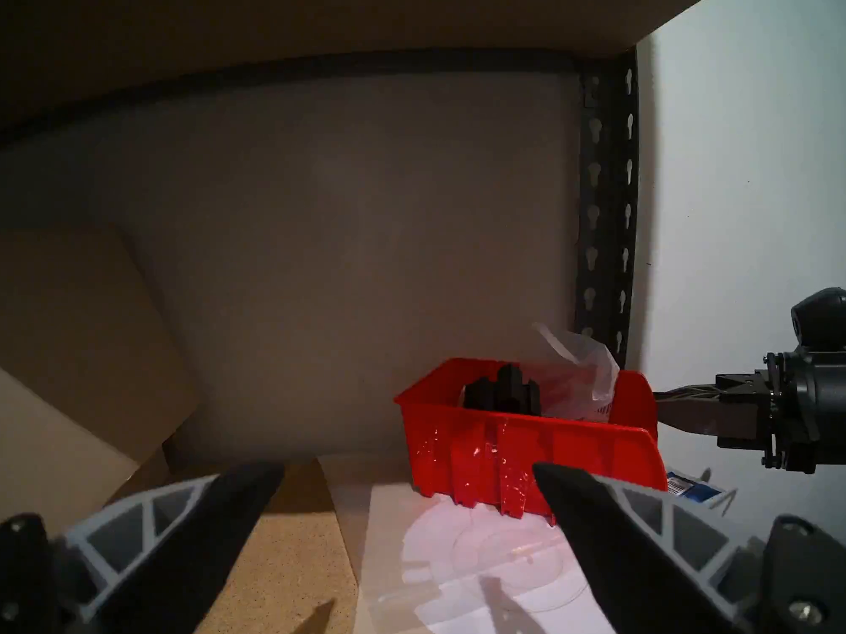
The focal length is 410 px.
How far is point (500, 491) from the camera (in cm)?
25.3
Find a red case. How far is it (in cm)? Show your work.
Location: (473, 457)
Edge pixels: (405, 433), (659, 452)
Size in the image = √((659 - 405)² + (452 - 433)²) = 255 px
Real size ≈ 14.5 cm
Distance = focal length × real size / size in the image = 410 × 14.5 / 255 = 23.3 cm
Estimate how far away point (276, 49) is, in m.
0.276
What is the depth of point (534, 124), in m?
0.340
